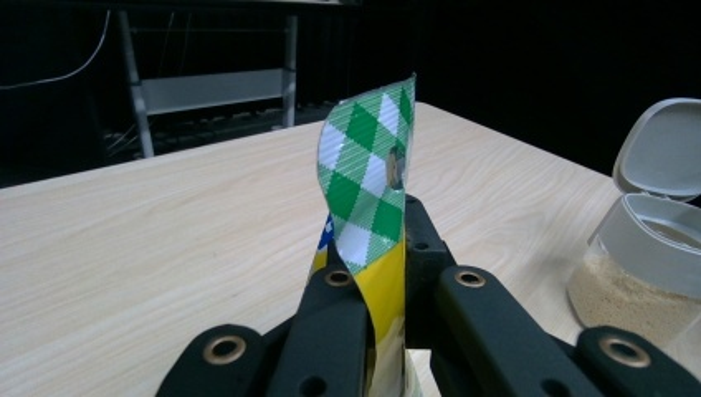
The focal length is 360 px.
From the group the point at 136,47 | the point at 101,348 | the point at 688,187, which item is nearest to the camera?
the point at 101,348

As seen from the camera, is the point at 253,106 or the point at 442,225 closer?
the point at 442,225

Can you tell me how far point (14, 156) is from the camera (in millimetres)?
1174

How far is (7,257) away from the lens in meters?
0.289

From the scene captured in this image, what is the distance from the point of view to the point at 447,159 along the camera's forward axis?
1.792ft

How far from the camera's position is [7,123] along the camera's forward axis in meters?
1.117

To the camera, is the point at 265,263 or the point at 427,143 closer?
the point at 265,263

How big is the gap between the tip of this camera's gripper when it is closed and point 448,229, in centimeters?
30.1

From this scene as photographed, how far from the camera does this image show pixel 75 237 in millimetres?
316

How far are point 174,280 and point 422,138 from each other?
17.60 inches

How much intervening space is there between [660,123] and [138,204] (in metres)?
0.472

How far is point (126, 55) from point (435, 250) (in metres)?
1.710

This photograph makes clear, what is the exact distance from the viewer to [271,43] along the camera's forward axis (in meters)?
1.875

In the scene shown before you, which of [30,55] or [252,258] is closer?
[252,258]

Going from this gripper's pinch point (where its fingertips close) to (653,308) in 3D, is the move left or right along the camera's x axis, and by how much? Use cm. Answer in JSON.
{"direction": "right", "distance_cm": 21.4}

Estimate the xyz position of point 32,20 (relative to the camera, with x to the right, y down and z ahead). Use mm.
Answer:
(-888, -496, 996)

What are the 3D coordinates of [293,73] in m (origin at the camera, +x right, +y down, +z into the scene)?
(-0.308, -0.673, 1.929)

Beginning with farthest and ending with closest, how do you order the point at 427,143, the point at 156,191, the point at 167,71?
the point at 167,71, the point at 427,143, the point at 156,191

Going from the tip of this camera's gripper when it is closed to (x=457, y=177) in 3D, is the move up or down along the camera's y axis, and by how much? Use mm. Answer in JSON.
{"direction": "up", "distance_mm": 37}

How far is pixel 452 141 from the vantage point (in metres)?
0.611

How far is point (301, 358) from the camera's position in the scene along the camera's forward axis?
2.10 inches

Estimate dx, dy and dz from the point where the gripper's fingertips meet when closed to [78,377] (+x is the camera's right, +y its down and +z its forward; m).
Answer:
(-0.177, 0.103, 0.106)

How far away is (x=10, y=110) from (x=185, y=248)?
48.55 inches

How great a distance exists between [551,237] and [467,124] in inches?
13.18

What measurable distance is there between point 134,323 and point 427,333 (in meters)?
0.251

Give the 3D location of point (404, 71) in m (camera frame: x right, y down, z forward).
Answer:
(0.236, -0.558, 1.579)

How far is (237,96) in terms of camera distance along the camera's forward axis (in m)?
1.835
